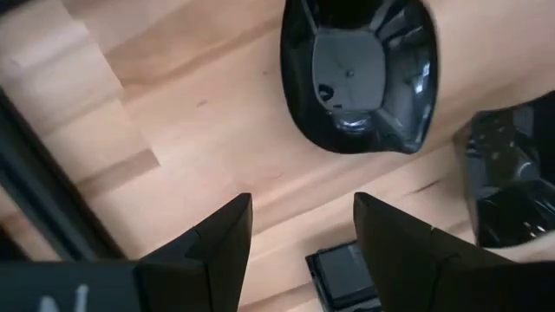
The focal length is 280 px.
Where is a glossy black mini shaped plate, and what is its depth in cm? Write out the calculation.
Location: (349, 121)
Opposite edges: (282, 76), (437, 76)
Size in the image = 437 - 282 = 155 px
Actual size ≈ 8.1 cm
Distance from the camera = focal length × actual size / size in the image = 280 × 8.1 / 155 = 14.6 cm
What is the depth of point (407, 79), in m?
0.14
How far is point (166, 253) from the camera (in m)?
0.06
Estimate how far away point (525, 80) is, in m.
0.17
